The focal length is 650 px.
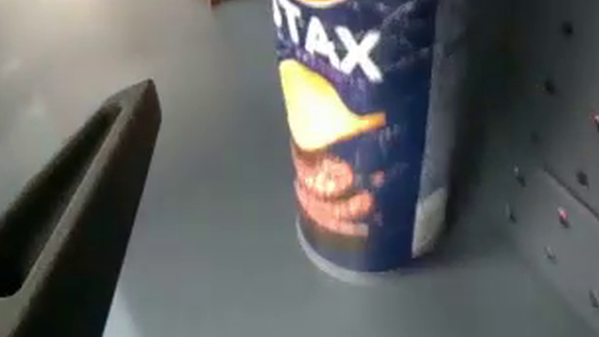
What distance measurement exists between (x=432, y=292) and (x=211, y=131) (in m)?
0.151

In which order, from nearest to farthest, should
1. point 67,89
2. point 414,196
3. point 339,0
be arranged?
1. point 339,0
2. point 414,196
3. point 67,89

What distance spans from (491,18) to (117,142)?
190 mm

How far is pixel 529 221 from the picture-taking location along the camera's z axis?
28.4 cm

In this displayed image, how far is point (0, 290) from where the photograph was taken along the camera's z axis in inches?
3.44

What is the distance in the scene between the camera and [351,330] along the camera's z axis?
28.5cm

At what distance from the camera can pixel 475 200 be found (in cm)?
31.3

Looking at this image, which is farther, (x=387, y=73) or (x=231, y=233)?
(x=231, y=233)

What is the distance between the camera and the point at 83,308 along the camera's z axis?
9.5 centimetres

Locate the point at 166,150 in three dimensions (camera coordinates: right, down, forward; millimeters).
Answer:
(-71, -10, 355)

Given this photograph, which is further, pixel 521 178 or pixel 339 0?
pixel 521 178

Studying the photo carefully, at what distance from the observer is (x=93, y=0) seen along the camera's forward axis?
432 mm

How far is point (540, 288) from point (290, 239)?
0.396 feet

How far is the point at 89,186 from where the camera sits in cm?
9.8

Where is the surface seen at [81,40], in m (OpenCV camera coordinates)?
(-0.135, -0.081, 0.409)

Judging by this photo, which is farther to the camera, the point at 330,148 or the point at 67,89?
the point at 67,89

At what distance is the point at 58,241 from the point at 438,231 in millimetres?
217

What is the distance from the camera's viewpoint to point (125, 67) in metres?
0.390

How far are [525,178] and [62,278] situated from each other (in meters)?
0.228

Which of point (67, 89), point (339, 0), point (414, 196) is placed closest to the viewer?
point (339, 0)

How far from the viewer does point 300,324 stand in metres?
0.289

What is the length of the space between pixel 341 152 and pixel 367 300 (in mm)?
89

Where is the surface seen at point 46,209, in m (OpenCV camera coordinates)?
(-0.036, 0.006, 0.097)
